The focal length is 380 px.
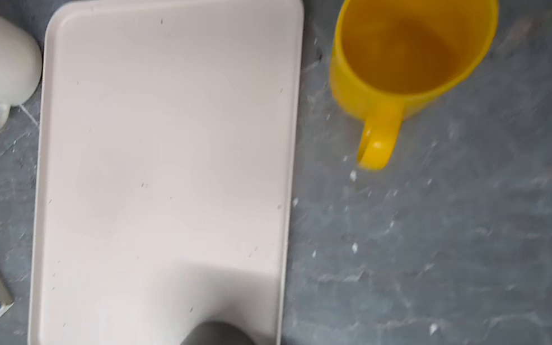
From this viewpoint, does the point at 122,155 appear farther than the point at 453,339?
Yes

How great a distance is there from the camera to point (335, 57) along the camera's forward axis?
26.5 cm

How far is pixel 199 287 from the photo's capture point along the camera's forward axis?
0.354 m

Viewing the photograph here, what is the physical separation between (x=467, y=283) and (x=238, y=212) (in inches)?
7.31

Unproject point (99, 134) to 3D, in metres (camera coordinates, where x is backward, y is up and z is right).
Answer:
(-0.369, 0.039, -0.186)

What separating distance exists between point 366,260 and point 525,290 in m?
0.109

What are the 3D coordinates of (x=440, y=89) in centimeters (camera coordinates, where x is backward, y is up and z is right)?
(-25.6, 4.4, 8.9)

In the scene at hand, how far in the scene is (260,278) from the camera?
0.351 m

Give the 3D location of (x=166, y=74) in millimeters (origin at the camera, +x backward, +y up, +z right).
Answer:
(-368, 92, -111)

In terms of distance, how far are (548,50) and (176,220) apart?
1.033 ft

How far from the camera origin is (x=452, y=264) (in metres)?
0.346

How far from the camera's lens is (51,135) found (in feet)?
1.223

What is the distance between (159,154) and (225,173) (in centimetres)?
7.0

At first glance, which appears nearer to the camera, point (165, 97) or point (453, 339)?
point (453, 339)

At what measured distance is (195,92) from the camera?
36.4cm

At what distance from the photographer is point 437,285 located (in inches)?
13.62

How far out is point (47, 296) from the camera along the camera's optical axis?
1.195 feet

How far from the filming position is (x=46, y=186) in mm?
369

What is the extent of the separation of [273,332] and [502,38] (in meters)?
0.283

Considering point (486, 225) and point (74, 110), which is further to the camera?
point (74, 110)

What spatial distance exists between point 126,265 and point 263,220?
0.480 ft
